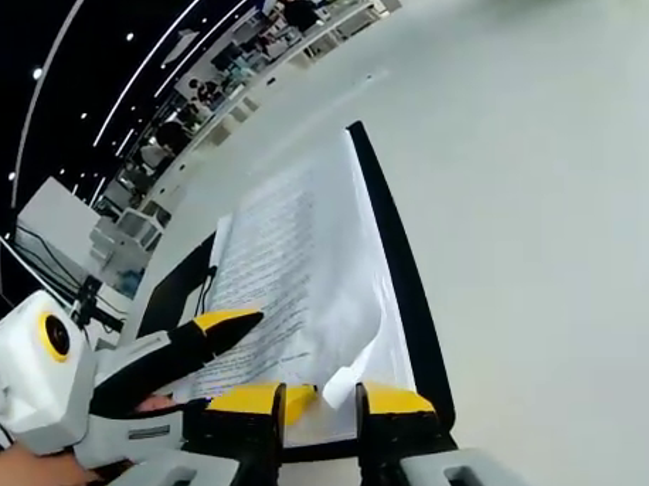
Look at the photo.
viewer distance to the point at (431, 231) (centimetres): 16.8
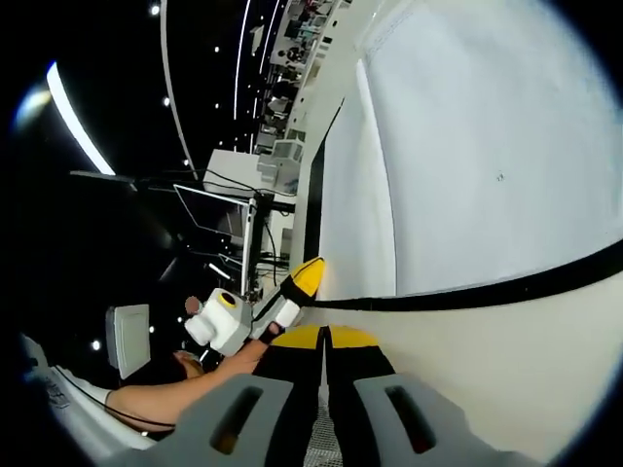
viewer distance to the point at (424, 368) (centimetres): 8.2
